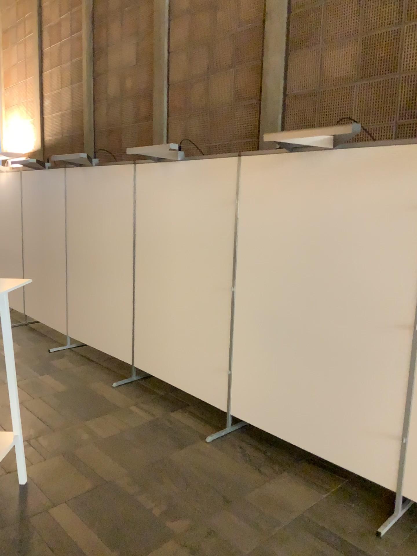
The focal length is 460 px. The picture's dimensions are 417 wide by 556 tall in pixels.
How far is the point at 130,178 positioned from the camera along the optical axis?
4.00m

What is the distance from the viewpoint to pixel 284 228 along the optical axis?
9.22 ft

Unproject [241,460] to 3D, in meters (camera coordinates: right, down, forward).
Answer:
(0.21, 1.20, 2.93)

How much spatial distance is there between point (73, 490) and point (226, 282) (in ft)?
5.17

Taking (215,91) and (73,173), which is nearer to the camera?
(215,91)

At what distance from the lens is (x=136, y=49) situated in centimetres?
416

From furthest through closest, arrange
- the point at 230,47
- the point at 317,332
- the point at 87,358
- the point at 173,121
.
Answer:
the point at 87,358 → the point at 173,121 → the point at 230,47 → the point at 317,332

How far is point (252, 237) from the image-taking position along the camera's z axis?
3.00m

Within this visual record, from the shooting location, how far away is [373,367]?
2465mm

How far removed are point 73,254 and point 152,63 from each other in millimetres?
2068

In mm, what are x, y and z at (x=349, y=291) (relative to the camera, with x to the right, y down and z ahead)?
(780, 105, 2529)

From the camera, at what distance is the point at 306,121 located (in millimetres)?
2939

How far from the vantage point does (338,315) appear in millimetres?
2590

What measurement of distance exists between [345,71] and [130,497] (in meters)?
2.71

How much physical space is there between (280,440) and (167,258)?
5.21 feet

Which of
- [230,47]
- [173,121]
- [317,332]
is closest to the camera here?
[317,332]

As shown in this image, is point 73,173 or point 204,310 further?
point 73,173

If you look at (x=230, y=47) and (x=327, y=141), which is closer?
(x=327, y=141)

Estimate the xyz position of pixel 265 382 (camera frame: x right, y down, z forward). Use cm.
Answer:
(38, 72, 302)

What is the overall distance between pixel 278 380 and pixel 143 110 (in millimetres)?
2688

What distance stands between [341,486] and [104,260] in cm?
280

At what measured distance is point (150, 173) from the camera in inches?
149

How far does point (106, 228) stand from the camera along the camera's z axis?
4316mm
